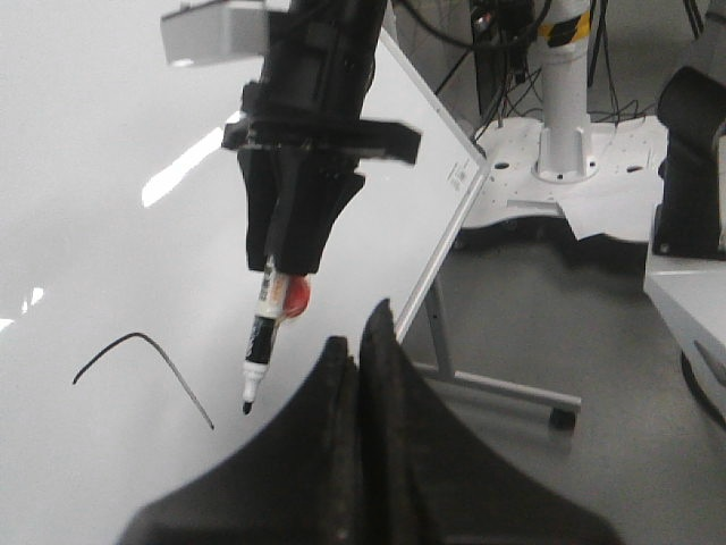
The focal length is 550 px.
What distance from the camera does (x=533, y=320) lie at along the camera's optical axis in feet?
5.118

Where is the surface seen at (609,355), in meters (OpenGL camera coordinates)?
(0.619, -0.273, -1.410)

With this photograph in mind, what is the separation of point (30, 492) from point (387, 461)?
38.4 centimetres

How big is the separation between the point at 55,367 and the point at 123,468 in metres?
0.087

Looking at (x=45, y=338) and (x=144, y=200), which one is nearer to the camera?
(x=45, y=338)

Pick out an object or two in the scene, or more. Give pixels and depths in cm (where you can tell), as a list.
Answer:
- white robot base column (563, 115)
- whiteboard (91, 170): 44.8 cm

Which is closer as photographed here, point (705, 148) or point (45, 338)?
point (45, 338)

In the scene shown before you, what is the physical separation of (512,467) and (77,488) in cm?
40.2

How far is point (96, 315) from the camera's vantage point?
16.60 inches

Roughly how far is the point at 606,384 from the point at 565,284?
373 millimetres

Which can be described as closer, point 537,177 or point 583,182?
point 583,182

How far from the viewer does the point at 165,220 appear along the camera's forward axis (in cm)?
47.4

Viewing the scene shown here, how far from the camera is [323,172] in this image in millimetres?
306

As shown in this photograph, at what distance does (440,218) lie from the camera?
0.718 m

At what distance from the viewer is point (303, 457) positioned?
0.226 ft

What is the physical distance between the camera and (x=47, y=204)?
0.421 m

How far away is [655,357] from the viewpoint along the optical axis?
1.377m

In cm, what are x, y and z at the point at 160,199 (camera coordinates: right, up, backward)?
(-17.4, 4.1, -47.7)
